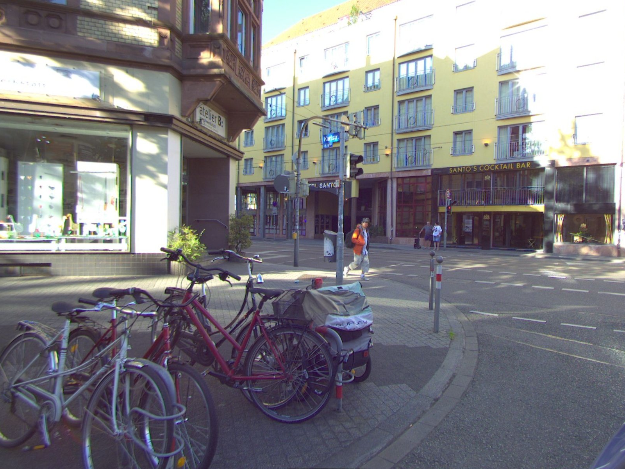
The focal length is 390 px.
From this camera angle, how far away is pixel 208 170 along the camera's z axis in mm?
12326

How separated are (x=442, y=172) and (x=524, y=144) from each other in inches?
206

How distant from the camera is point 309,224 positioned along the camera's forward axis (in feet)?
123

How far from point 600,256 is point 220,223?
60.8 ft

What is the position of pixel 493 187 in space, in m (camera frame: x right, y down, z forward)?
(11.54, -2.91, 24.32)

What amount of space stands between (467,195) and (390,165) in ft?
19.4

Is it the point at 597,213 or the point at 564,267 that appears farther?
the point at 597,213

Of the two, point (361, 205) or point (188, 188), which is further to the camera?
point (361, 205)

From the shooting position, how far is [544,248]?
22553 millimetres

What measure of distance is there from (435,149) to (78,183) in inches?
898

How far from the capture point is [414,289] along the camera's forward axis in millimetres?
8947

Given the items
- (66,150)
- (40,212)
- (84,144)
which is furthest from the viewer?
(66,150)

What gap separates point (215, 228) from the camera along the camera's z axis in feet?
40.4

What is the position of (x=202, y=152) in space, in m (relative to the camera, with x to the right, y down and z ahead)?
(-3.29, -2.36, 11.68)

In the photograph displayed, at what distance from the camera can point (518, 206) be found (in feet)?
75.4

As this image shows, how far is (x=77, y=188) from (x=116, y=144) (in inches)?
69.8

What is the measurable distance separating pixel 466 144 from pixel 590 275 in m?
16.3

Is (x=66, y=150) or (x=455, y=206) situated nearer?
(x=66, y=150)

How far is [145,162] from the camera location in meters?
8.68

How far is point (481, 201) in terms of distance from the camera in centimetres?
2481

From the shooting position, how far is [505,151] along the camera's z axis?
23.7 metres

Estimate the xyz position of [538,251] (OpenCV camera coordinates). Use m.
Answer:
(13.15, 0.93, 22.09)

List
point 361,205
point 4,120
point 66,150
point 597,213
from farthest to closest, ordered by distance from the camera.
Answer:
point 361,205 > point 597,213 > point 66,150 > point 4,120
